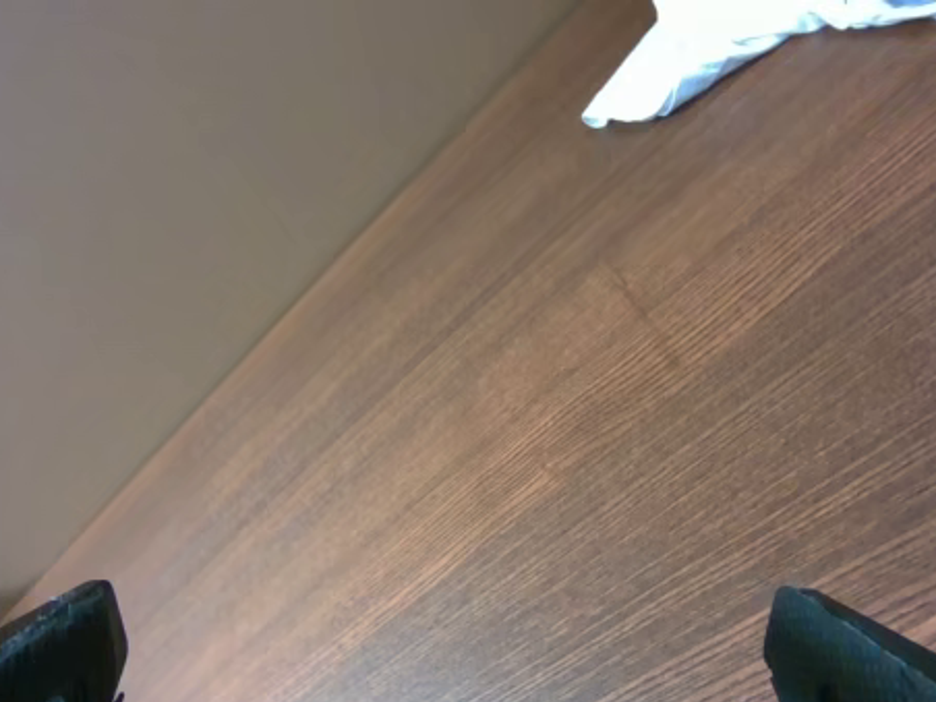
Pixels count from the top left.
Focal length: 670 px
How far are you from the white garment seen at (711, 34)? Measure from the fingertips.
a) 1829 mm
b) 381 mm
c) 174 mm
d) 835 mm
b) 381 mm
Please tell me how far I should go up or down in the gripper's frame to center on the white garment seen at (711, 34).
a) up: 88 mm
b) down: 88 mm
a) up: 88 mm
